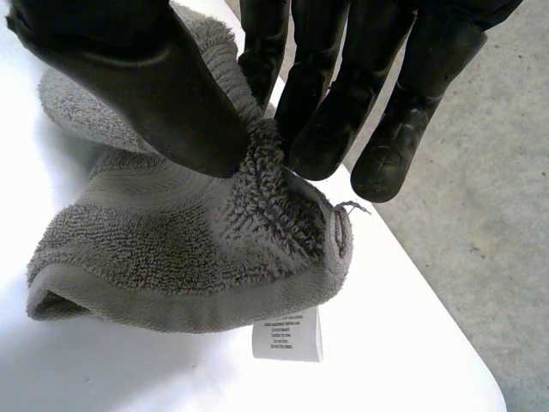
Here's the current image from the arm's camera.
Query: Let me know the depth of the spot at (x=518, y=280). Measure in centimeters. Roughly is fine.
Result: 58cm
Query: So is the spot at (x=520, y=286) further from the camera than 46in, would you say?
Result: no
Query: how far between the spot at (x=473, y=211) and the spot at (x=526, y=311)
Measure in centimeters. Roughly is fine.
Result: 19cm
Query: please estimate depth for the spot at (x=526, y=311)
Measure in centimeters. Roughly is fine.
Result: 58cm
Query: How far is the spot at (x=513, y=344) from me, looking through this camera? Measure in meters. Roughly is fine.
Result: 0.59m
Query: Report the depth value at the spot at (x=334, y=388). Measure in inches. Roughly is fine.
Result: 14in
